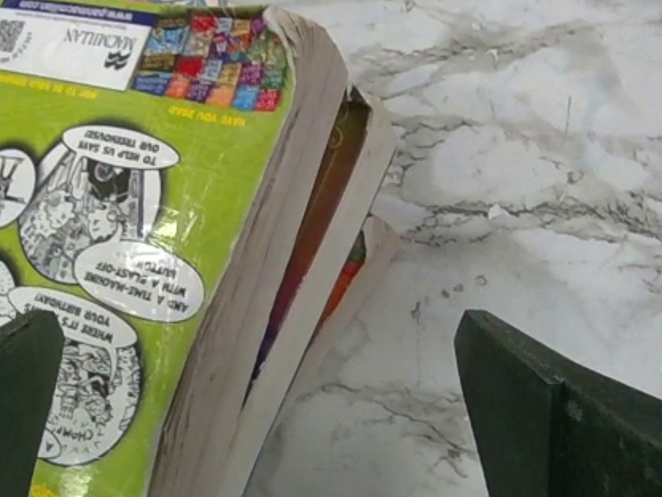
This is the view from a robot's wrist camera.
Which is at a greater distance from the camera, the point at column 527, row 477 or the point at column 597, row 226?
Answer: the point at column 597, row 226
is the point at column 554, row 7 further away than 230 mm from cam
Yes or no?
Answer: yes
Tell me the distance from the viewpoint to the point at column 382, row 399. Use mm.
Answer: 352 mm
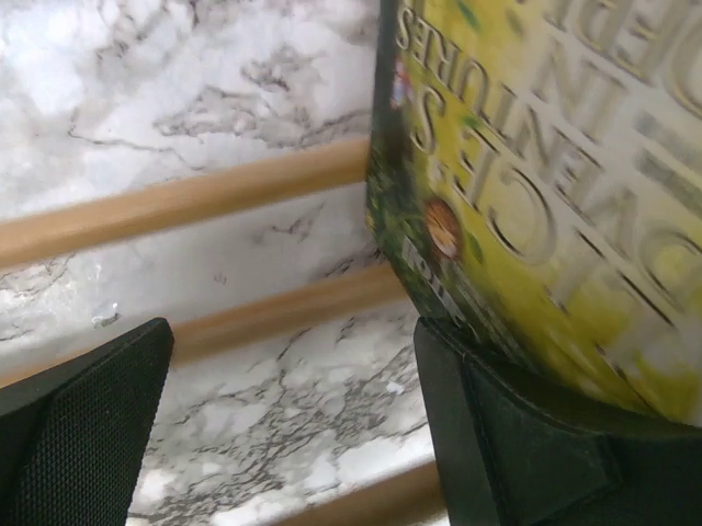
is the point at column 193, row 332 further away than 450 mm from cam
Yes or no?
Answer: no
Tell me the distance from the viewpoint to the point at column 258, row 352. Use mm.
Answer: 201 mm
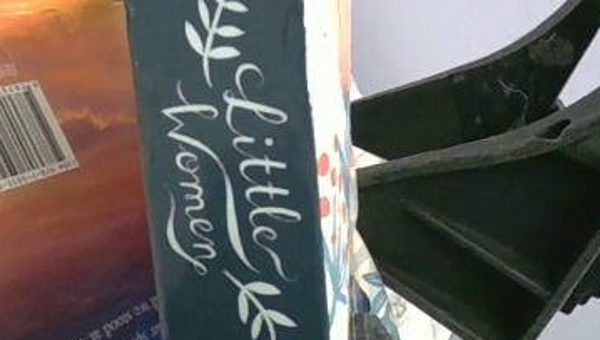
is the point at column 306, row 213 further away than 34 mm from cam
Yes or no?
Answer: yes
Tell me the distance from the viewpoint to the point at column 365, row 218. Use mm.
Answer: 208 mm
